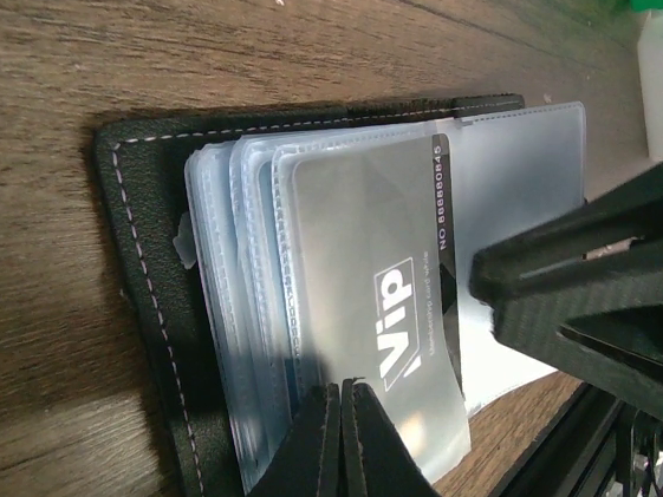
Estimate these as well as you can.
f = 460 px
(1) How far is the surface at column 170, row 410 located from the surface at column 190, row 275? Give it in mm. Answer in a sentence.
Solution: Taking depth into account, the surface at column 170, row 410 and the surface at column 190, row 275 are 23 mm apart.
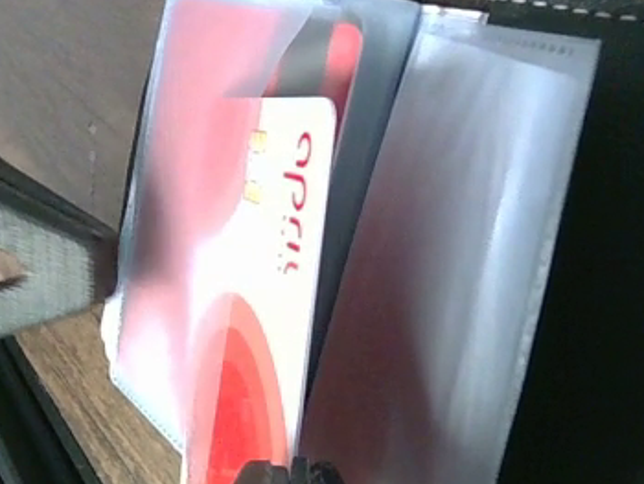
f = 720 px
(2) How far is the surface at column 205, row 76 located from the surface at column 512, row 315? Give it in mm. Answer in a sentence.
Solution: Taking depth into account, the surface at column 205, row 76 and the surface at column 512, row 315 are 79 mm apart.
